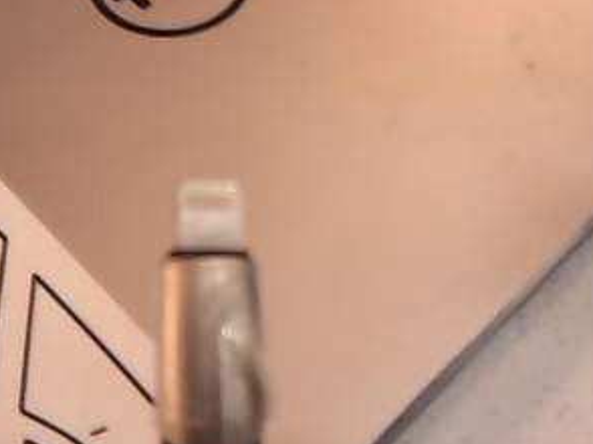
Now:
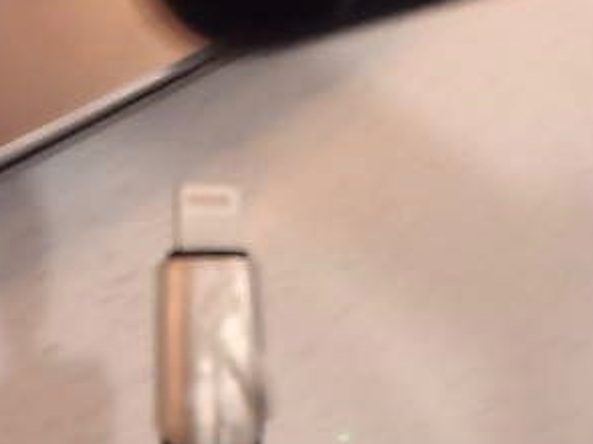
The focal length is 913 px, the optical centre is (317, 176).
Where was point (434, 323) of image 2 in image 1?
out of view
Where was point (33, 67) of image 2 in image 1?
[569, 158]
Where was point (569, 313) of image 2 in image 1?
out of view
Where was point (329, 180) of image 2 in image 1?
out of view
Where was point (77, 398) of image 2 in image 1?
out of view
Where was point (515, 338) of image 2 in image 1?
out of view
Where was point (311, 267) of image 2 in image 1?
out of view
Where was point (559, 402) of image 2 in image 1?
out of view
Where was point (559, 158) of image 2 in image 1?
out of view
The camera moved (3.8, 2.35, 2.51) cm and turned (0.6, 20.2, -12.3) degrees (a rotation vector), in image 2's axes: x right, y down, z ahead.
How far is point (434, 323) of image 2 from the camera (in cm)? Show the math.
In image 1: out of view, so can't triangulate
Estimated depth ≈ 21.9 cm
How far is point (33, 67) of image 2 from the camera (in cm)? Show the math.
In image 1: (569, 158)
Lens distortion: small
With the camera's turn undone = (569, 158) rotated by (-0.6, -20.2, 12.3) degrees = (240, 186)
Parallax in x = 240 − 33 = 207 px
Pixels from centre = 240 − 317 = -77 px
Depth = (focal length × move right − pixels from centre × move ahead) / parallax = (913 × 3.8 − (-77) × 2.51) / 207 = (3469.4 − (-193.27)) / 207 = 3662.67 / 207 = 17.7 cm
